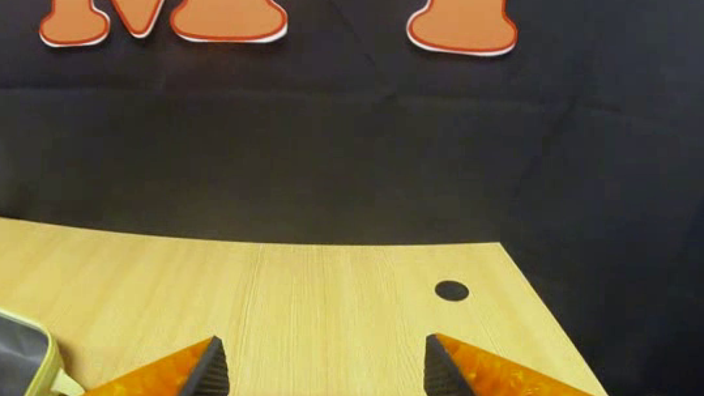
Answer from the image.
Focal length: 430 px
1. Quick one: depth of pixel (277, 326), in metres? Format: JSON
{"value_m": 0.537}
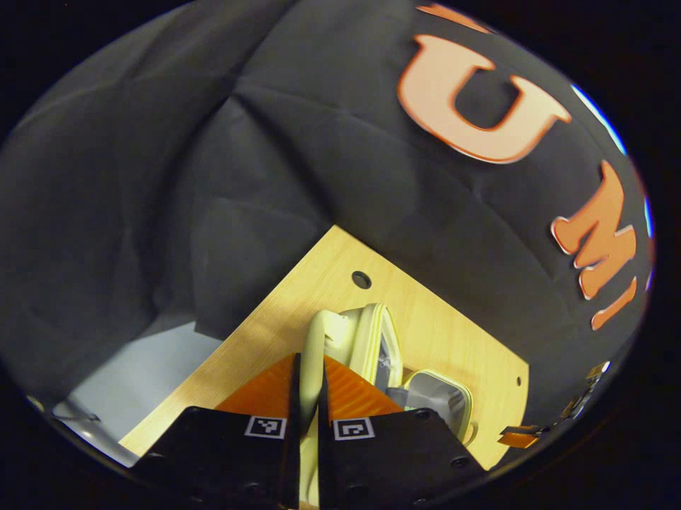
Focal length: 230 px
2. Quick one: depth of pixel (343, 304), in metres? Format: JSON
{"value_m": 0.468}
